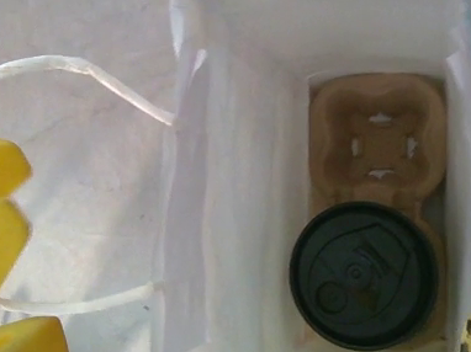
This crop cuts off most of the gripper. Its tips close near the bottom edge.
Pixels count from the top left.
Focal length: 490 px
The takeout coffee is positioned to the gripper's right.
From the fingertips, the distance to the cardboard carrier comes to 35.1 cm.
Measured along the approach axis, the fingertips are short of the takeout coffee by 15.3 cm.
